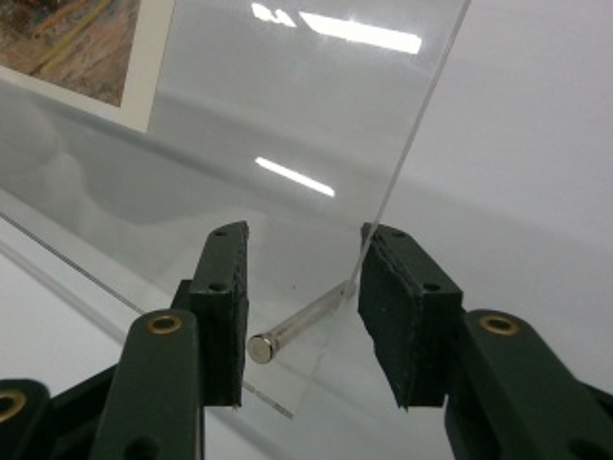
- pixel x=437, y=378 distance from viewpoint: 7.8 centimeters
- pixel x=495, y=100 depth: 24.7 centimeters
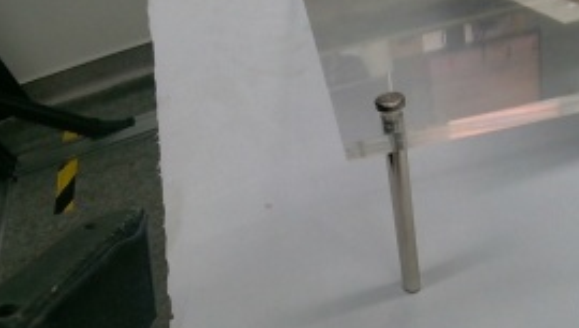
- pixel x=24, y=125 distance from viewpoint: 151.8 centimeters
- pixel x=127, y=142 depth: 133.6 centimeters
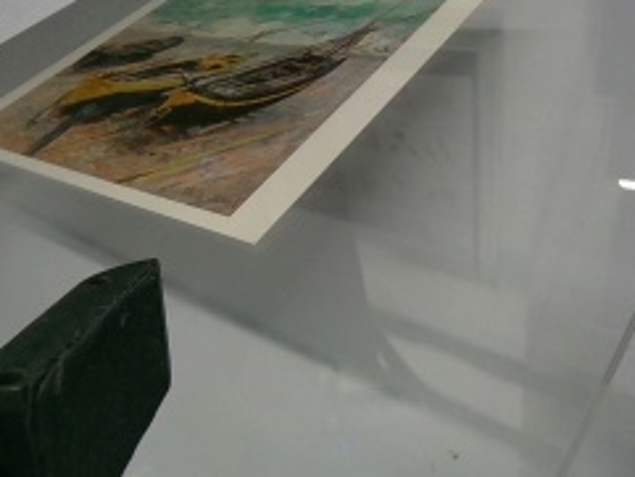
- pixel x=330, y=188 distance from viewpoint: 19.9 centimeters
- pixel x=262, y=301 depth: 18.6 centimeters
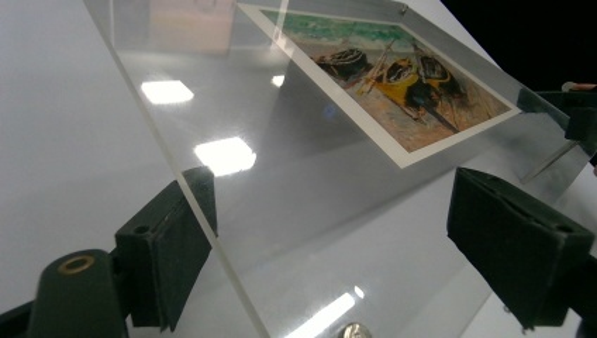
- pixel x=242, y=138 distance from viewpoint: 15.8 centimeters
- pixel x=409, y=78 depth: 19.0 centimeters
